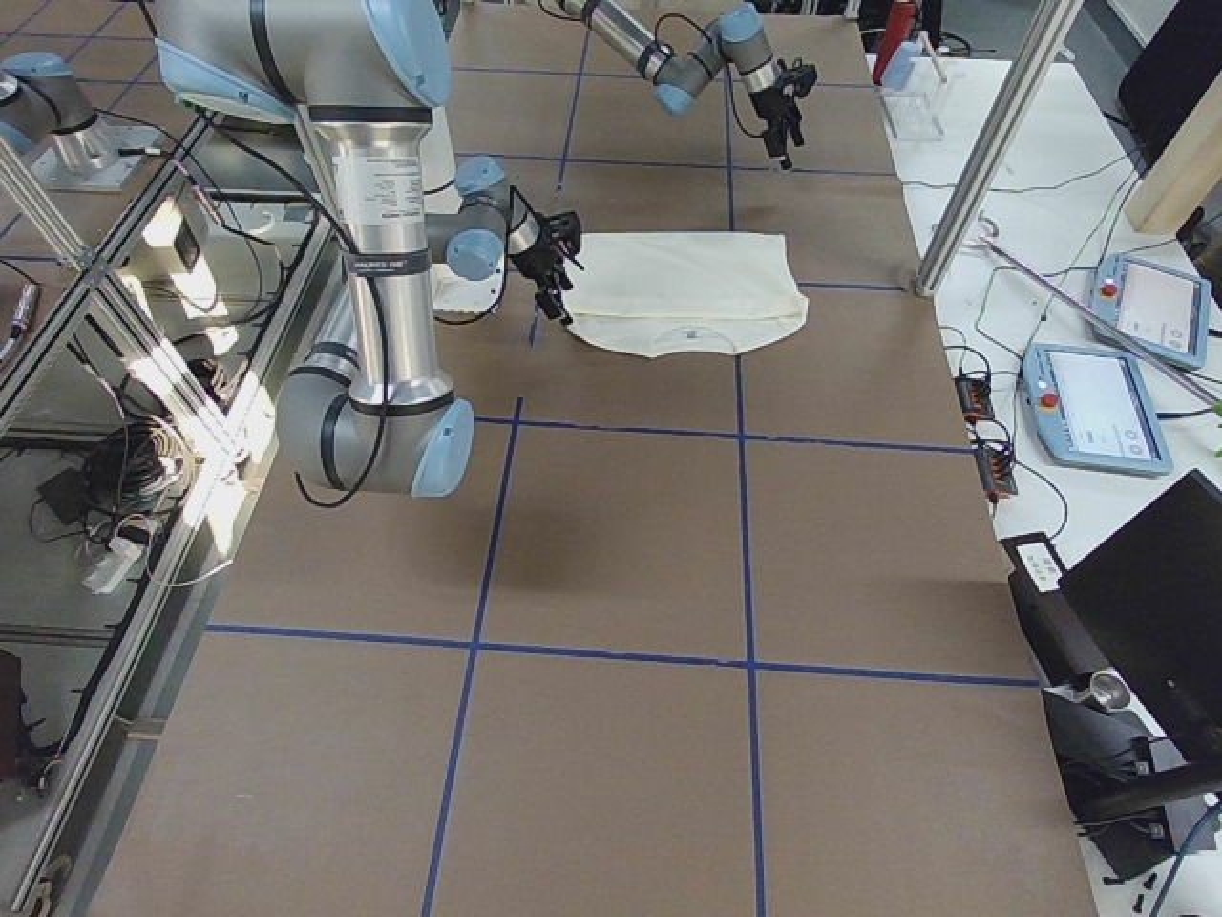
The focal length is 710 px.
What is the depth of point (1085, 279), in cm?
161.3
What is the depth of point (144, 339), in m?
1.712
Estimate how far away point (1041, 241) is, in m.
1.699
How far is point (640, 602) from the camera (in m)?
1.058
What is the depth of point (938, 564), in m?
1.096
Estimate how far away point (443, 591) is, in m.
1.067
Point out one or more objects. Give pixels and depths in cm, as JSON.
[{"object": "black monitor panel", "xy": [1150, 587], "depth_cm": 86.5}, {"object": "red bottle", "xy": [896, 29], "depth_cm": 198.1}, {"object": "aluminium frame post", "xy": [1051, 33], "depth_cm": 101.3}, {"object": "pink metal rod", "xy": [1102, 318], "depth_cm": 150.2}, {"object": "white wire rack", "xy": [913, 109], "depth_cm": 200.7}, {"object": "wooden board", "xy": [1186, 174], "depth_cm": 159.2}]
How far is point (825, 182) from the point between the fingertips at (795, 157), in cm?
14.4
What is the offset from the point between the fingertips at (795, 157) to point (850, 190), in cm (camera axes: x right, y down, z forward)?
15.1, 4.0, 8.5
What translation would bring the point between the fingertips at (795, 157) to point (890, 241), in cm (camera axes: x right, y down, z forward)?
20.5, 18.8, -1.2
